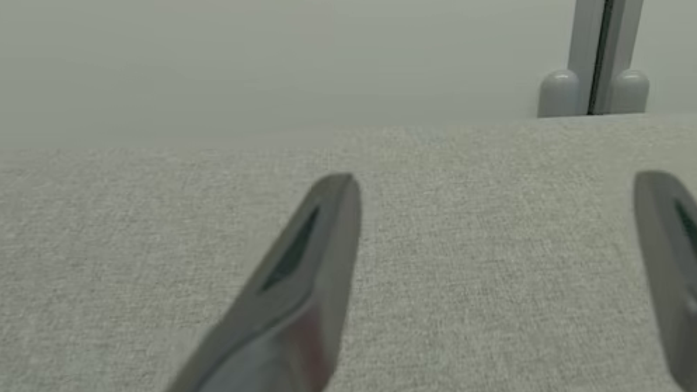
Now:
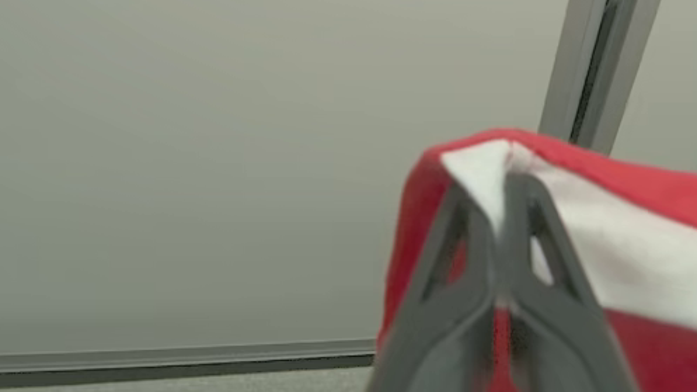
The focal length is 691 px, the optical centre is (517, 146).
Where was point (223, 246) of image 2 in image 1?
[329, 128]
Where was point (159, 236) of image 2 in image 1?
[279, 121]
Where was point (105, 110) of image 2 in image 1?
[236, 12]
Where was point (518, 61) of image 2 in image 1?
out of view
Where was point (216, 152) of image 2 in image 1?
[321, 44]
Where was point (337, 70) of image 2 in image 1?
out of view
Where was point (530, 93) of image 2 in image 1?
out of view
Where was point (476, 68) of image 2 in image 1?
out of view
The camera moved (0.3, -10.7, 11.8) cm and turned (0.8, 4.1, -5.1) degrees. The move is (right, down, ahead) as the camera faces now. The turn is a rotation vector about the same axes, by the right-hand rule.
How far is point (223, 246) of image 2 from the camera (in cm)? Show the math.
In image 1: (329, 128)
Lens distortion: small
Corrected for the turn = (329, 128) rotated by (-0.8, -4.1, 5.1) degrees = (277, 118)
Disparity in y = 118 - 246 = -128 px
Pixels from centre = 118 - 146 = -28 px
Depth = (focal length * move down - pixels from centre * move ahead) / disparity = (691 * (-10.7) - (-28) * 11.8) / (-128) = (-7393.7 - (-330.4)) / (-128) = -7063.3 / (-128) = 55.2 cm
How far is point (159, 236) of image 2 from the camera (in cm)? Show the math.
In image 1: (279, 121)
Lens distortion: small
Corrected for the turn = (279, 121) rotated by (-0.8, -4.1, 5.1) degrees = (225, 106)
Disparity in y = 106 - 236 = -130 px
Pixels from centre = 106 - 146 = -40 px
Depth = (focal length * move down - pixels from centre * move ahead) / disparity = (691 * (-10.7) - (-40) * 11.8) / (-130) = (-7393.7 - (-472)) / (-130) = -6921.7 / (-130) = 53.2 cm
